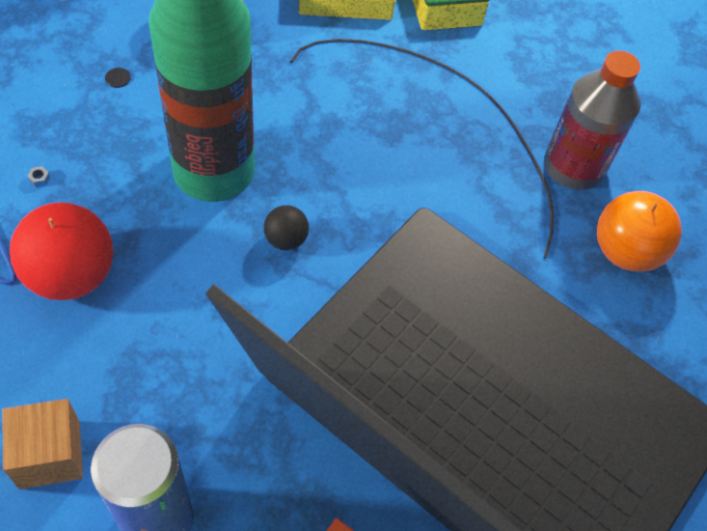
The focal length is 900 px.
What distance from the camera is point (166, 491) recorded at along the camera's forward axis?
551 millimetres

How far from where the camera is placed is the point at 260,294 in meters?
0.772

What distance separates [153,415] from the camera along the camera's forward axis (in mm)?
709

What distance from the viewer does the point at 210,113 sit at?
2.335 feet

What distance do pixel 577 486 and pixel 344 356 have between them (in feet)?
0.682

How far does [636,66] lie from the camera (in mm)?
752

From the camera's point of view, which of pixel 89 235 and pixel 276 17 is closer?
pixel 89 235

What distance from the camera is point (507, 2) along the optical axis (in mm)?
979

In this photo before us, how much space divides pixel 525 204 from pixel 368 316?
0.199m

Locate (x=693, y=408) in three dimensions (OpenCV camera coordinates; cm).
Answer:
(27.9, 11.7, 73.5)

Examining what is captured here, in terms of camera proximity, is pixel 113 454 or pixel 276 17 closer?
pixel 113 454

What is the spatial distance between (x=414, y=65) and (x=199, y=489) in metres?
0.481

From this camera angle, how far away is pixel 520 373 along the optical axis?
740 mm

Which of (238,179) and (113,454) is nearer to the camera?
(113,454)

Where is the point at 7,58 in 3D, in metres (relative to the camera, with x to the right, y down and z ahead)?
(-0.341, -0.204, 0.884)

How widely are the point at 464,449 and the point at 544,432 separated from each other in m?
0.067

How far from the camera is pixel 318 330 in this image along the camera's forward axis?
0.745 m
